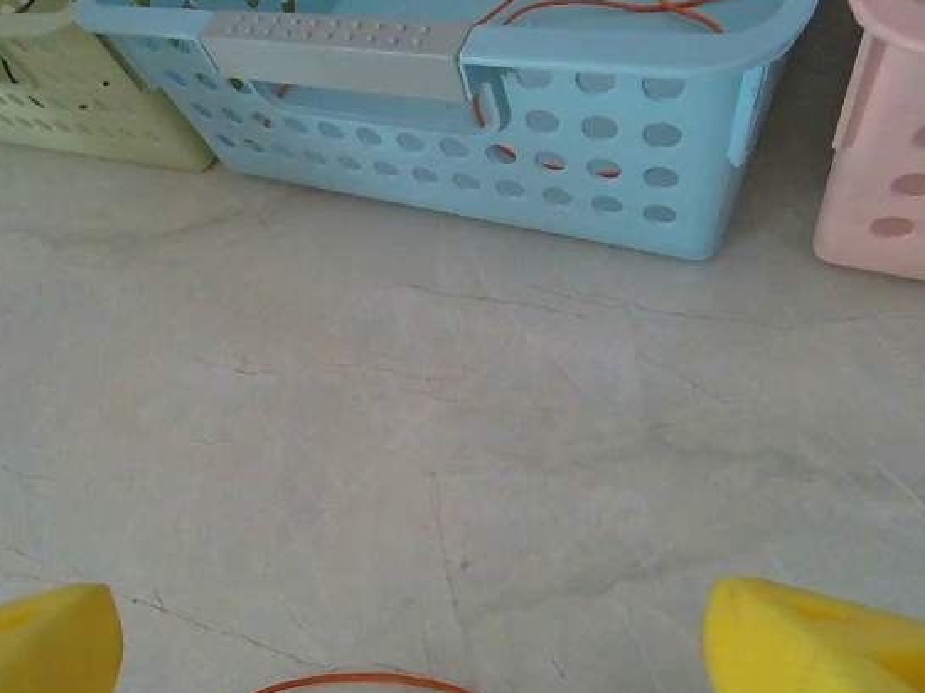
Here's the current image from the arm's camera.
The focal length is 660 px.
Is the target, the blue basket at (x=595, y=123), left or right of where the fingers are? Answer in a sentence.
With respect to the fingers, the blue basket at (x=595, y=123) is located on the right.
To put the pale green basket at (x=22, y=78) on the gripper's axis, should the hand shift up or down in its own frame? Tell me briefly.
The gripper should go up.
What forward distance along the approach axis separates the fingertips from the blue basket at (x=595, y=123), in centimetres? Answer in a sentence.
Measured along the approach axis, the fingertips are short of the blue basket at (x=595, y=123) by 10.1 centimetres.
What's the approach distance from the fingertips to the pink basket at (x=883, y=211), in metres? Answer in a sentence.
Depth-wise, along the approach, the pink basket at (x=883, y=211) lies in front of the fingers by 0.087 metres.
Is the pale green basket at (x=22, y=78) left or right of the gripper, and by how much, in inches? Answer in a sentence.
The left/right displacement of the pale green basket at (x=22, y=78) relative to the tool tip is 6.1 inches left.
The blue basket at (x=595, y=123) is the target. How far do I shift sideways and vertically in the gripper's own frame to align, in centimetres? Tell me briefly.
Go 4.6 centimetres right and 5.5 centimetres up.
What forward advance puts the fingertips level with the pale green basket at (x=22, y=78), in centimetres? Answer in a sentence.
Ignoring sideways offset, the pale green basket at (x=22, y=78) is ahead of the fingertips along the approach axis by 22.2 centimetres.
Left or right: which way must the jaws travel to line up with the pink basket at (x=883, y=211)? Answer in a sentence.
Relative to the end effector, the pink basket at (x=883, y=211) falls on the right.
